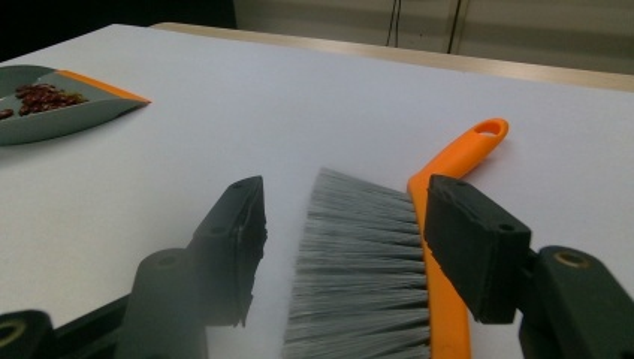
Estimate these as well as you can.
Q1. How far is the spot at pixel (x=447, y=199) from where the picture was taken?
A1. The camera is 0.084 meters from the spot at pixel (x=447, y=199).

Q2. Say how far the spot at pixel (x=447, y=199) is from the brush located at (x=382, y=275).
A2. About 0.082 meters apart.

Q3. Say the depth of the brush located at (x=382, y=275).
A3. 0.155 meters or so.

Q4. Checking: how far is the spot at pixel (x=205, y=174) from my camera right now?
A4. 0.240 meters.

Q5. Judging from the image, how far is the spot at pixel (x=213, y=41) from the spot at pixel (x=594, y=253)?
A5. Around 0.491 meters.

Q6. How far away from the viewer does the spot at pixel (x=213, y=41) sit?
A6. About 0.476 meters.

